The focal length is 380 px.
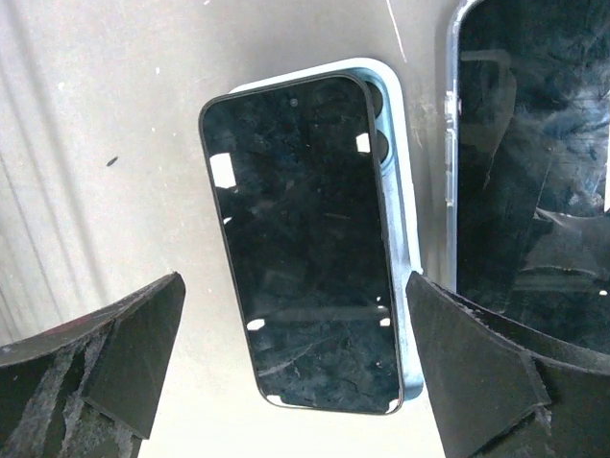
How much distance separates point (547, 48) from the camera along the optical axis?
11.6 centimetres

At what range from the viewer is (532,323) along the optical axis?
0.144m

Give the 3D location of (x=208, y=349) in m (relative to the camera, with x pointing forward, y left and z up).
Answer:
(0.220, 0.056, -0.071)

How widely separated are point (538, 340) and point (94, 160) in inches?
8.52

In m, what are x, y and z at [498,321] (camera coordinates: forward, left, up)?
(0.097, -0.050, -0.024)

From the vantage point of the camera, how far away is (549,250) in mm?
134

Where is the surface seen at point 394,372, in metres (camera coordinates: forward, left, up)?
(0.161, -0.039, -0.062)

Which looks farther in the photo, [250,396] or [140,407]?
[250,396]

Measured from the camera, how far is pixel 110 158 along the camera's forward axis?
0.201 meters

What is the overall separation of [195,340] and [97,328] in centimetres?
13.9

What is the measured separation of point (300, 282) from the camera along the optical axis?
0.160 m

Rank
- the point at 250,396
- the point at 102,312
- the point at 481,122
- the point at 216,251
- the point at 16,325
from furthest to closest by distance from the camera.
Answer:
the point at 16,325
the point at 250,396
the point at 216,251
the point at 481,122
the point at 102,312

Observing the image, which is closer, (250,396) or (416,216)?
(416,216)

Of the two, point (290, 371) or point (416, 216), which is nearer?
point (416, 216)

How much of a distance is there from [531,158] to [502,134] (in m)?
0.013

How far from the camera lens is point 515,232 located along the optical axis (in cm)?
13.6

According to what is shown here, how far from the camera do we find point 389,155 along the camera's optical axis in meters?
0.142

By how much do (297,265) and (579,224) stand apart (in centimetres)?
10.4

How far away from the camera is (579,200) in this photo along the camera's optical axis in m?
0.126

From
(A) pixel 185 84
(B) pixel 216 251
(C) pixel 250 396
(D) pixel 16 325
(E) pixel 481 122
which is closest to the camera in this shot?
(E) pixel 481 122

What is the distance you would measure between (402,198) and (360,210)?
22 millimetres

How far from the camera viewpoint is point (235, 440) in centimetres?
23.7

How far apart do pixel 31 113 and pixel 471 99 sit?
0.228 meters
